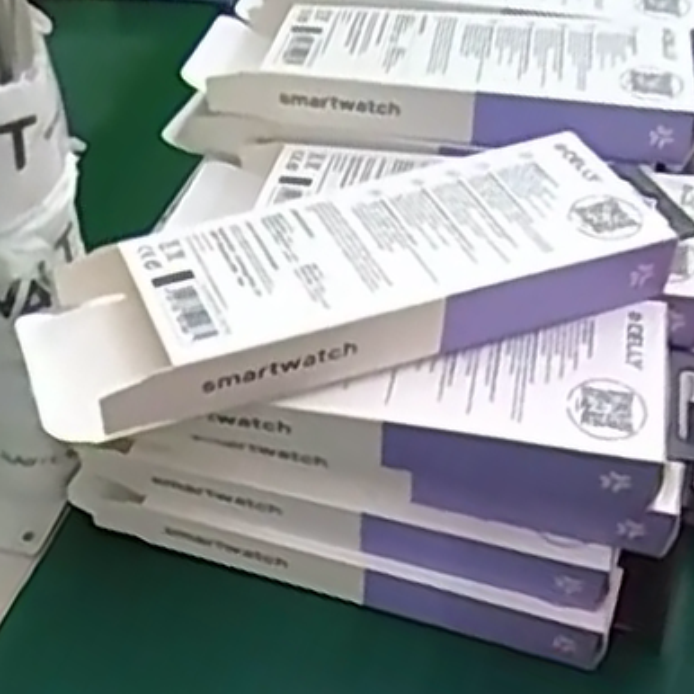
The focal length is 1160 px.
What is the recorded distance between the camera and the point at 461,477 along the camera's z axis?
378 mm

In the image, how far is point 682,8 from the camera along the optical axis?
1.623 feet

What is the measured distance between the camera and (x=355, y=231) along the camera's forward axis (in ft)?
1.246

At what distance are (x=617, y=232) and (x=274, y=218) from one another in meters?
0.114

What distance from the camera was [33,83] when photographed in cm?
35.4

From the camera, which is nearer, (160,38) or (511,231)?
(511,231)

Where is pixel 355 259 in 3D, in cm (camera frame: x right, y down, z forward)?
(0.3, -2.8, 36.8)

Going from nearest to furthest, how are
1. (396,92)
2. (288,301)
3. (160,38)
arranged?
(288,301) → (396,92) → (160,38)

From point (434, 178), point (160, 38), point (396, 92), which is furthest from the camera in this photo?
point (160, 38)

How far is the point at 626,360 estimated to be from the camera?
376mm

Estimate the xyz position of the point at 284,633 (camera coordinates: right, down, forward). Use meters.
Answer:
(-0.023, 0.106, 0.432)

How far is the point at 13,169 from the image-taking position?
0.362m

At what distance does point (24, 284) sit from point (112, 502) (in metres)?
0.094

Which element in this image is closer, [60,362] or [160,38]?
[60,362]

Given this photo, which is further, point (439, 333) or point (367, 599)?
point (367, 599)

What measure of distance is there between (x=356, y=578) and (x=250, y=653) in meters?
0.051

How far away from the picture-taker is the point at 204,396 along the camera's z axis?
1.125 feet

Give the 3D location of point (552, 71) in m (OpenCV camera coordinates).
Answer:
(0.082, -0.109, 0.456)

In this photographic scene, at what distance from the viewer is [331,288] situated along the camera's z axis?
35.6cm

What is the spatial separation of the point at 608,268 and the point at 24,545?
9.56 inches

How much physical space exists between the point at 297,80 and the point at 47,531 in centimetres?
20.0

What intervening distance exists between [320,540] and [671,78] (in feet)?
0.735

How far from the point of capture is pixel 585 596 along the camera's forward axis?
0.391 m
